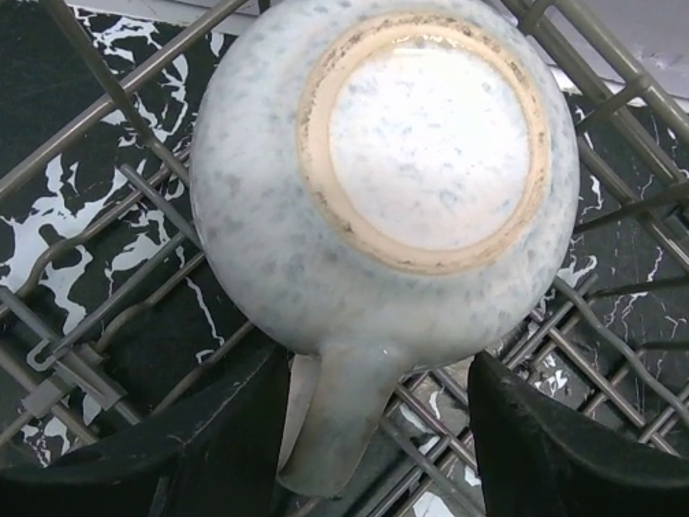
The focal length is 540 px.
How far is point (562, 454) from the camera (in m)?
0.078
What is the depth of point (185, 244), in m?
0.192
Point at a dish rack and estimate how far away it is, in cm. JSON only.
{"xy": [573, 341], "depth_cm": 21.0}
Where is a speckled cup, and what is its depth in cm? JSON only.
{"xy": [384, 152], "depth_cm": 9.7}
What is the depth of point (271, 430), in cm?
13.0
